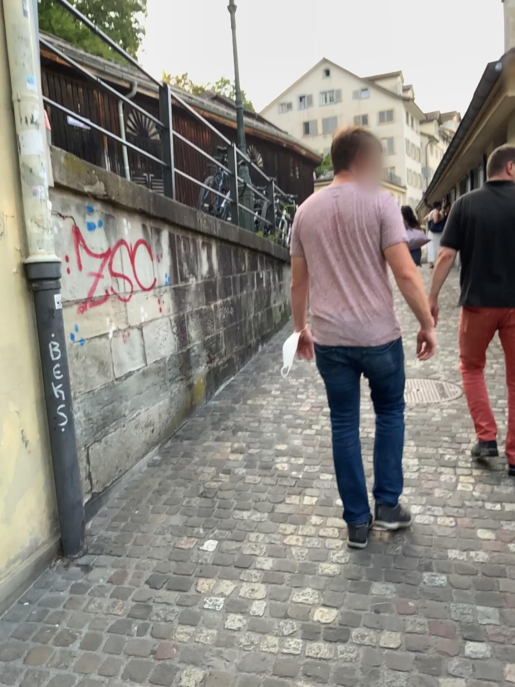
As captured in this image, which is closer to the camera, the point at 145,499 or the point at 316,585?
the point at 316,585

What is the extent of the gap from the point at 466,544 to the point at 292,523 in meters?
0.82

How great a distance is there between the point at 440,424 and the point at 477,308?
1.22 m

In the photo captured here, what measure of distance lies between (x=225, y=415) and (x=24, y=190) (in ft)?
8.16

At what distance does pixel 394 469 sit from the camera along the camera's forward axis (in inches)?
103

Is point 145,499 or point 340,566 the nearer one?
point 340,566

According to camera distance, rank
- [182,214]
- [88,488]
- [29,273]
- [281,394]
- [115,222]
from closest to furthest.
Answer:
[29,273] < [88,488] < [115,222] < [182,214] < [281,394]

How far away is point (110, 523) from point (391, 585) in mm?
1442

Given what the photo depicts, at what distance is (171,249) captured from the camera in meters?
4.32

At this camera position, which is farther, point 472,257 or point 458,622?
point 472,257

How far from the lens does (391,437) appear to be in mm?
2609

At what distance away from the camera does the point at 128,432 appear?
3.49m

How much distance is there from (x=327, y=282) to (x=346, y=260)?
0.13 meters

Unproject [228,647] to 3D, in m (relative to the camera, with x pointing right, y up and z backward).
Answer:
(-0.11, -1.09, -2.06)

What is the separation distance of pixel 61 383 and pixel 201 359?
2.29 meters

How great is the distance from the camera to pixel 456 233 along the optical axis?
3201 mm

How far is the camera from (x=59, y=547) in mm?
2709

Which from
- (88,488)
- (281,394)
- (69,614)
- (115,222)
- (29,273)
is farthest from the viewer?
(281,394)

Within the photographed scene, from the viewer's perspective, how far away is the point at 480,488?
10.2ft

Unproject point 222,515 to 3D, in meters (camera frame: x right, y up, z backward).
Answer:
(-0.19, -0.90, -2.99)

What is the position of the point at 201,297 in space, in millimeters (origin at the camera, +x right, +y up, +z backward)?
(-488, 370, -4895)

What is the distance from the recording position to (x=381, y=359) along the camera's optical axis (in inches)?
99.8

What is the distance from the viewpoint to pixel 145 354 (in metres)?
3.75
